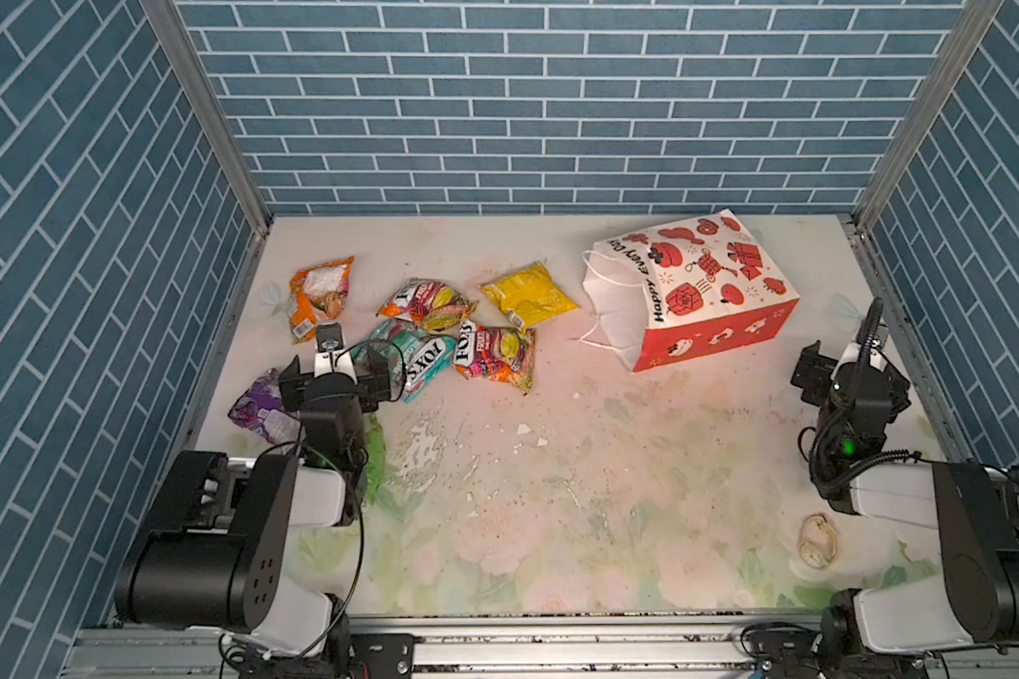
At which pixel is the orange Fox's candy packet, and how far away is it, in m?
(432, 305), 1.058 m
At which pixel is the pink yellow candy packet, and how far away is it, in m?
(506, 353), 0.970 m
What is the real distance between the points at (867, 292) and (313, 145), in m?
1.037
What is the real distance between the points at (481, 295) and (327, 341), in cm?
35.9
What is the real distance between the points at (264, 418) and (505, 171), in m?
0.599
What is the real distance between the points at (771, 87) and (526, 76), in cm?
41.0
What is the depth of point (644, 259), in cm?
96.6
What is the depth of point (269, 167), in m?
1.205
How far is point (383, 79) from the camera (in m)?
1.055
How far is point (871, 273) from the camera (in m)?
1.194
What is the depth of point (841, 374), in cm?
73.0
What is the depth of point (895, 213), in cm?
120.5
